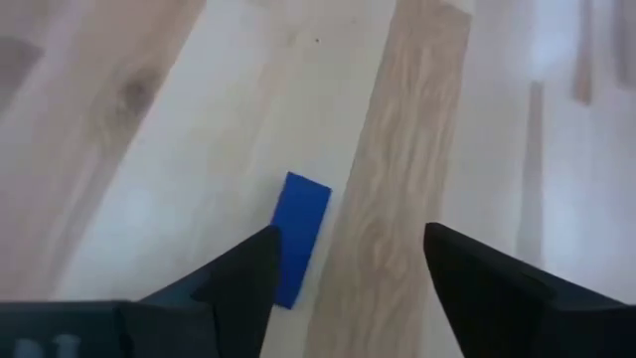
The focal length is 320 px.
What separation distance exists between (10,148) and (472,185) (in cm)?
19.5

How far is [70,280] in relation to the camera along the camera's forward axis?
0.361 ft

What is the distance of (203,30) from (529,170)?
0.180 meters

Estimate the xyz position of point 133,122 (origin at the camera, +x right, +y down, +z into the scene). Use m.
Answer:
(-0.076, -0.024, 0.129)

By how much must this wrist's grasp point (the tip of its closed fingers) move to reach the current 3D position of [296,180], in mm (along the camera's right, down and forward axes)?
(-20, -20, 23)

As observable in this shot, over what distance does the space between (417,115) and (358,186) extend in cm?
5.1

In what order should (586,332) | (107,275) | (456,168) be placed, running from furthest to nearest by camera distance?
(456,168)
(107,275)
(586,332)

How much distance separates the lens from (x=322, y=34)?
162 mm

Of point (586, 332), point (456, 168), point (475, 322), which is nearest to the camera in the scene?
point (586, 332)

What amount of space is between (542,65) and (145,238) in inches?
9.23

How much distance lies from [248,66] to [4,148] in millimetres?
97

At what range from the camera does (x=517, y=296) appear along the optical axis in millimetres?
62

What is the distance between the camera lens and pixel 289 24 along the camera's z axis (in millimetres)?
159

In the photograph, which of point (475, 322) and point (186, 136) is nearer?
point (475, 322)

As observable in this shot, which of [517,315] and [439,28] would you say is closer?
[517,315]

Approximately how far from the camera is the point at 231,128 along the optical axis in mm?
138

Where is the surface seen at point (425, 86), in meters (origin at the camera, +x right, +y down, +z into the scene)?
(0.055, -0.051, 0.170)

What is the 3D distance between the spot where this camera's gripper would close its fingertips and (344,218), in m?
0.031

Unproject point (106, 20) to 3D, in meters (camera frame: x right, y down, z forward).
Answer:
(-0.092, -0.070, 0.137)

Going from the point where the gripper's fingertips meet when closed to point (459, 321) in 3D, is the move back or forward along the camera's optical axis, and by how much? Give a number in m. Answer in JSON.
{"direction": "back", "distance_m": 0.025}

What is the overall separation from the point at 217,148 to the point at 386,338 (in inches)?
4.13

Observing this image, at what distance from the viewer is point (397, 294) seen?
5.39 inches

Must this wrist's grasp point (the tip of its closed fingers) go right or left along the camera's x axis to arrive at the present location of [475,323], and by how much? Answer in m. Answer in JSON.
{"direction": "right", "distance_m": 0.027}

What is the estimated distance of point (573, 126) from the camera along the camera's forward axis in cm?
18.9

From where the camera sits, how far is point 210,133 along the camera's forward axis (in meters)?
0.136

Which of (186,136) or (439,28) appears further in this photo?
(439,28)

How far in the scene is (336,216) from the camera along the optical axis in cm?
14.0
